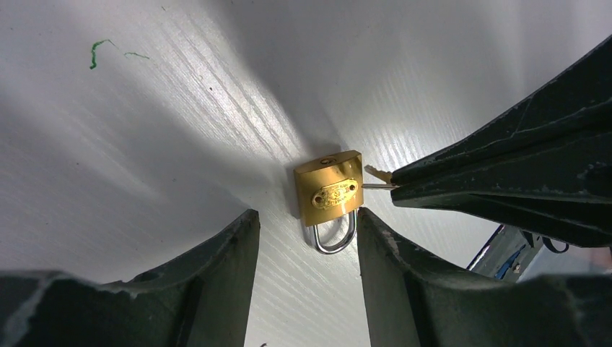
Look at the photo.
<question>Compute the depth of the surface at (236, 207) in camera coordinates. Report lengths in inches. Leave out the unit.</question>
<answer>5.7</answer>
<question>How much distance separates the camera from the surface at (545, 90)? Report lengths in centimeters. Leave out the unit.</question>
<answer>8.8</answer>
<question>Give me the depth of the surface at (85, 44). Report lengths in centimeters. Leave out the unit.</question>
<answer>9.9</answer>
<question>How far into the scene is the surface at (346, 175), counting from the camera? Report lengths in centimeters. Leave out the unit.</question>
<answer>15.8</answer>
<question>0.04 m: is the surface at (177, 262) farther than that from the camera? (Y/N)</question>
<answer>Y</answer>
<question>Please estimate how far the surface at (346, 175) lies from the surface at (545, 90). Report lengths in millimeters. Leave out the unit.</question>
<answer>89</answer>
